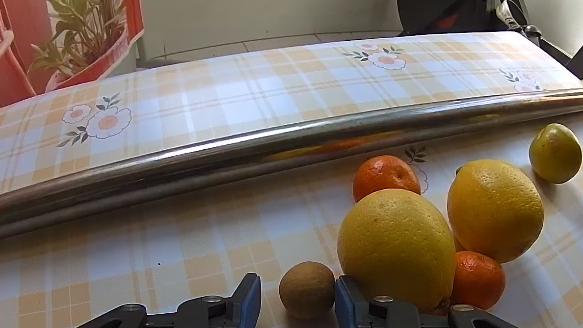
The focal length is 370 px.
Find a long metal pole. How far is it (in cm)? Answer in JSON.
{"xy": [225, 154], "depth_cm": 20.9}
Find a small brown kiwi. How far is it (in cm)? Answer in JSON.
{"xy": [306, 289], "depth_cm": 15.8}
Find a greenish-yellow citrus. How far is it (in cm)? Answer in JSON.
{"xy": [554, 153], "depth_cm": 22.7}
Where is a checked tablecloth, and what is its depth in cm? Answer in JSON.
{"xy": [58, 257], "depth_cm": 18.1}
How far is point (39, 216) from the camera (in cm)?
18.0
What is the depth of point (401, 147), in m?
0.262
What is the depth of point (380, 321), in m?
0.103
